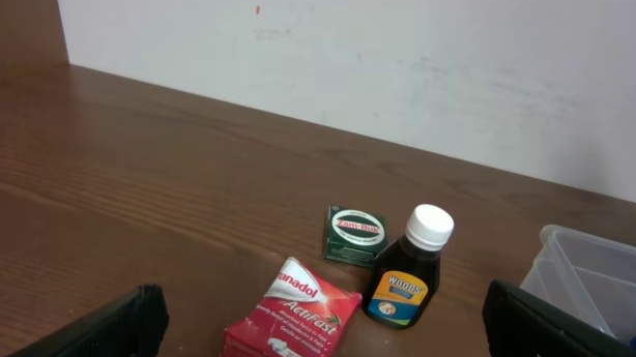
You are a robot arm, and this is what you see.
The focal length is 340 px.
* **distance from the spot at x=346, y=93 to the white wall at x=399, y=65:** 0.098 meters
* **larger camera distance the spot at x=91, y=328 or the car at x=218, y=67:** no car in this image
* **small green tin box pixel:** x=353, y=234
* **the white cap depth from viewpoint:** 0.231 meters
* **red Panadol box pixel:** x=293, y=317
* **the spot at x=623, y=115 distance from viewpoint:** 0.535 meters
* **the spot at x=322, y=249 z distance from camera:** 0.350 meters
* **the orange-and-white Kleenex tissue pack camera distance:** not in view
